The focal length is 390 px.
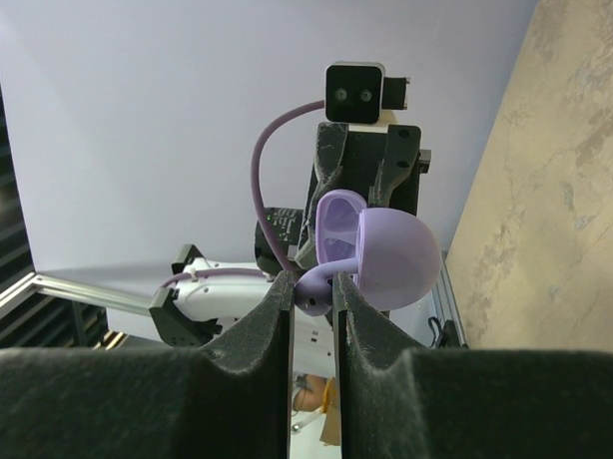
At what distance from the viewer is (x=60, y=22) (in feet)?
2.29

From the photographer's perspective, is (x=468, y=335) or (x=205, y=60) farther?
(x=205, y=60)

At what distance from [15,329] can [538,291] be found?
310.0cm

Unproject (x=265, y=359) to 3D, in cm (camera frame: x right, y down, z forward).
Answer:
(-0.7, 2.2, 6.6)

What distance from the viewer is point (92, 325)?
320.6cm

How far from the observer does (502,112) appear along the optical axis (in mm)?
585

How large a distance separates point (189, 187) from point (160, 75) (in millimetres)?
214

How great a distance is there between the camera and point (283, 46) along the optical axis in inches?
25.78

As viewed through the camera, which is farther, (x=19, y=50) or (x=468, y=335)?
(x=19, y=50)

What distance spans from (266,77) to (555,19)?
0.43 metres

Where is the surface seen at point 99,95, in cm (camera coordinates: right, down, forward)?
(-39.0, -25.3, 74.7)

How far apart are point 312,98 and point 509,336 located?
1.589 feet

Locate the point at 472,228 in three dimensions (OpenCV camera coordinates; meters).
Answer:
(0.266, -0.002, 0.619)

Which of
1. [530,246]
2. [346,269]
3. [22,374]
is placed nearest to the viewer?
[22,374]

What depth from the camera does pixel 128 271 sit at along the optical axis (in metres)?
0.94

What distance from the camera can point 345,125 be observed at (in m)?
0.26

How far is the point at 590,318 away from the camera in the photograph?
0.982 feet

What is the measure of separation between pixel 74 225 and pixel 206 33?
53.7cm

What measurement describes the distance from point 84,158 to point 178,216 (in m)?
0.22

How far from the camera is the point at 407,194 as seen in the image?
0.815 feet

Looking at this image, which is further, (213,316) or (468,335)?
(468,335)

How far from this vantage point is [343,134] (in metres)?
0.26

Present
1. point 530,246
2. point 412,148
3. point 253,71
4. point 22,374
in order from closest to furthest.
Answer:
point 22,374
point 412,148
point 530,246
point 253,71
